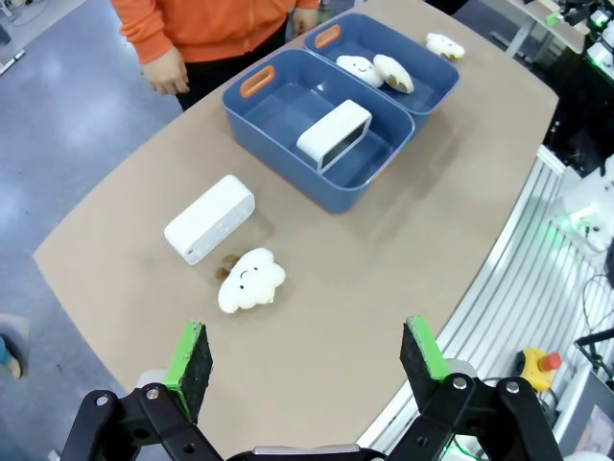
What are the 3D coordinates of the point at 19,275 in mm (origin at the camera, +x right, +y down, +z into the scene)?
(-1425, 196, 1299)

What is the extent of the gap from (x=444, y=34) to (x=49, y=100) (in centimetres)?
226.9

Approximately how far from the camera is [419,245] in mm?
553

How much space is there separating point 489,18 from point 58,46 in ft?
11.977

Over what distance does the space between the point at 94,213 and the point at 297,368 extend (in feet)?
1.394

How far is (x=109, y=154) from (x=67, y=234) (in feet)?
4.296

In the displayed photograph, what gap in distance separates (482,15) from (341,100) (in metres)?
2.903

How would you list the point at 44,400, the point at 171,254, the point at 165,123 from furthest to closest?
the point at 165,123
the point at 44,400
the point at 171,254

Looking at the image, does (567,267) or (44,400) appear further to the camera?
(44,400)

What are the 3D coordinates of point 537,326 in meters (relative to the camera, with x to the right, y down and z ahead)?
(0.538, 0.210, 0.668)

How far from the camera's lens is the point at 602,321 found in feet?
2.229

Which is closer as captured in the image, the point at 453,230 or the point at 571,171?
the point at 453,230

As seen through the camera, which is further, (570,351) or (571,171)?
(571,171)

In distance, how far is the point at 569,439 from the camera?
19.71 inches

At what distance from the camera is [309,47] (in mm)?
621

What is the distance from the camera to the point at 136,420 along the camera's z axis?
84 millimetres

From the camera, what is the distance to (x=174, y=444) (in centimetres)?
7.3

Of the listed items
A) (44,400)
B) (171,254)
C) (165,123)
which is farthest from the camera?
(165,123)

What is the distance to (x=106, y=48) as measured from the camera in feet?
6.203

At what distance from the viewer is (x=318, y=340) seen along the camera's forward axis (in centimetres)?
48.5

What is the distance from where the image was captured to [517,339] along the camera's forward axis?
65.3cm

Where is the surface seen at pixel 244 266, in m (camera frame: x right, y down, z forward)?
(-0.087, 0.043, 0.475)

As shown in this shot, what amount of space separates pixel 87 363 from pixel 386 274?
134.1cm
